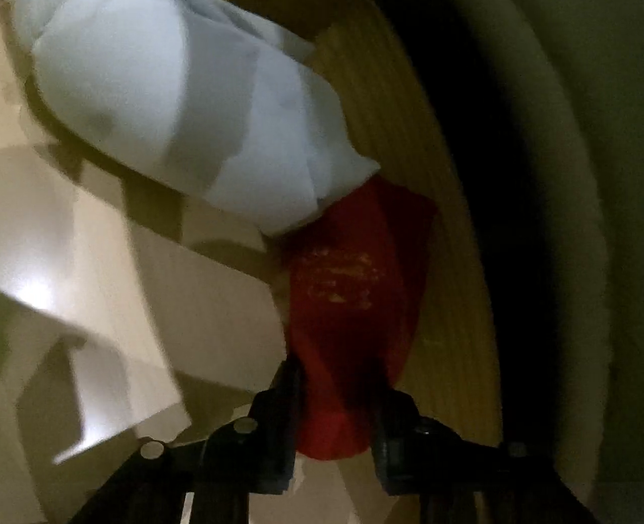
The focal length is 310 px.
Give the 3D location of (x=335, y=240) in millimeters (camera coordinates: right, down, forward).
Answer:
(4, -7, 105)

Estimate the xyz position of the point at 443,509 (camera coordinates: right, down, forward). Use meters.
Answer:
(0.027, 0.054, 0.049)

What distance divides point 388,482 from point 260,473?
0.031 metres

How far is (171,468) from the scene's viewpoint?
0.058 m

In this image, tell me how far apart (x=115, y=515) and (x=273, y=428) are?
0.049 m

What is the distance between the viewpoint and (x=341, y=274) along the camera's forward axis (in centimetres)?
10.4

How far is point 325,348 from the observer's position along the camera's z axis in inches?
3.99

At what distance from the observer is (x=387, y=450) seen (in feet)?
0.221

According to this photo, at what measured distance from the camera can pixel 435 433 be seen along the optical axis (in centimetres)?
7.2

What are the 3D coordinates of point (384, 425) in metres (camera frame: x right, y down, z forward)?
(0.017, 0.045, 0.077)

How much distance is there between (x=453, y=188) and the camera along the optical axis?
16.3 centimetres

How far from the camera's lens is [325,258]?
0.345 ft

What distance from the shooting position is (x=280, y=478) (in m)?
0.059

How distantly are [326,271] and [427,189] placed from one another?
9.2 centimetres

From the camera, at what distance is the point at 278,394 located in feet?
0.286
